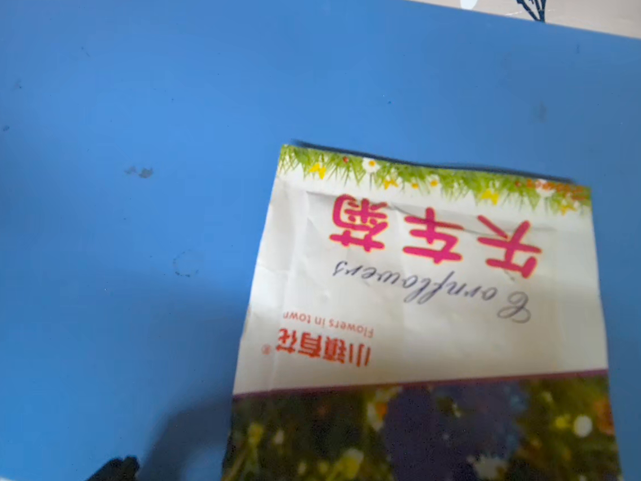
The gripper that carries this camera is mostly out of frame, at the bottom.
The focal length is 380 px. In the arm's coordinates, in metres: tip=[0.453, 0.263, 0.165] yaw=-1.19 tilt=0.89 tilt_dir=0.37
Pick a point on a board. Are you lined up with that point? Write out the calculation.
Board: pixel (65, 217)
Going straight down, the gripper lands at: (317, 477)
Error right in the image ~ -0.086 m
Error up in the image ~ 0.071 m
Image right, in the arm's axes = (cos(yaw), sin(yaw)) = (cos(-1.19), sin(-1.19)) = (0.372, -0.928)
Image up, in the arm's axes = (-sin(yaw), cos(yaw)) = (0.928, 0.372)
Move = error right * image right + error up * image up = -0.086 * (0.372, -0.928) + 0.071 * (0.928, 0.372) = (0.034, 0.106) m
Goal = tip + move = (0.453, 0.263) + (0.034, 0.106) = (0.487, 0.369) m
Distance to move = sqrt(0.034**2 + 0.106**2) = 0.111 m
Lined up (within 0.02 m)? 0.111 >= 0.02, so no
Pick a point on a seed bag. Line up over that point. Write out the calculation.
Seed bag: pixel (422, 300)
Going straight down, the gripper lands at: (317, 477)
Error right in the image ~ 0.031 m
Error up in the image ~ 0.043 m
Image right, in the arm's axes = (cos(yaw), sin(yaw)) = (cos(-1.19), sin(-1.19)) = (0.372, -0.928)
Image up, in the arm's axes = (-sin(yaw), cos(yaw)) = (0.928, 0.372)
Move = error right * image right + error up * image up = 0.031 * (0.372, -0.928) + 0.043 * (0.928, 0.372) = (0.051, -0.013) m
Goal = tip + move = (0.453, 0.263) + (0.051, -0.013) = (0.504, 0.250) m
Distance to move = sqrt(0.051**2 + (-0.013)**2) = 0.053 m
Already lined up (within 0.02 m)? 0.053 >= 0.02, so no
